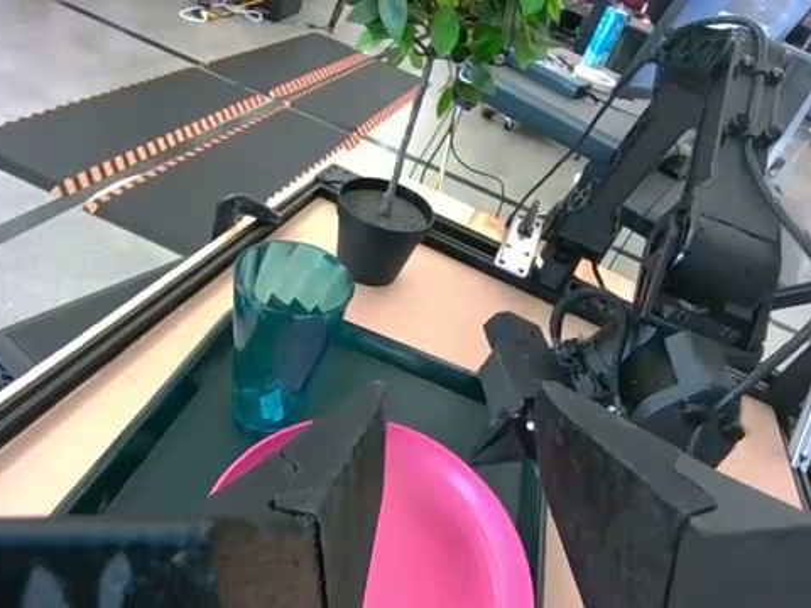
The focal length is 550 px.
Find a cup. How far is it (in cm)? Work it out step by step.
Location: (293, 281)
Edges: (234, 337), (331, 338)
Size in the image = sqrt((331 - 234)**2 + (338 - 337)**2) = 97 px
Physical size ~ 7.8 cm
Distance = focal length * physical size / size in the image = 550 * 7.8 / 97 = 44.2 cm
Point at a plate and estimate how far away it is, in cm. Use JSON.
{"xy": [450, 558], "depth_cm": 45.1}
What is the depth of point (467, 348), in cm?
71.9
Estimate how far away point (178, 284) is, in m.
0.633
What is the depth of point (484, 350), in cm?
72.9
